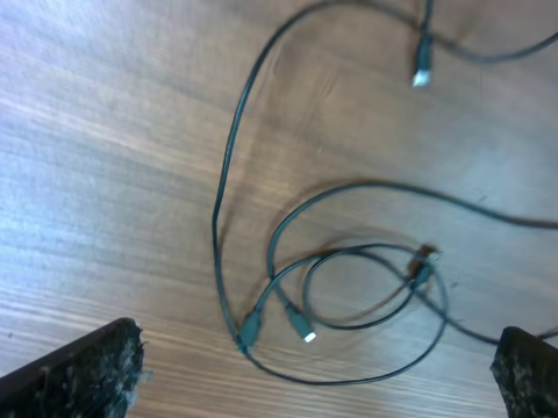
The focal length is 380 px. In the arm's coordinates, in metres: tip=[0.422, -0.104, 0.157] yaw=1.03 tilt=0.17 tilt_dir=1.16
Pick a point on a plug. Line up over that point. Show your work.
Plug: at (303, 329)
Where the gripper would land: (278, 152)
Offset right in the picture ≈ 0.014 m
Offset up in the picture ≈ -0.151 m
Picture right, in the arm's axes = (cos(yaw), sin(yaw)) = (cos(1.03), sin(1.03)) = (0.515, 0.857)
Picture up, in the arm's axes = (-sin(yaw), cos(yaw)) = (-0.857, 0.515)
Move = offset right * picture right + offset up * picture up = 0.014 * (0.515, 0.857) + (-0.151) * (-0.857, 0.515) = (0.137, -0.066) m
Goal = tip + move = (0.422, -0.104) + (0.137, -0.066) = (0.559, -0.170) m
Length of the move = sqrt(0.137^2 + (-0.066)^2) = 0.152 m
Lined up already (within 0.02 m)? 0.152 >= 0.02, so no
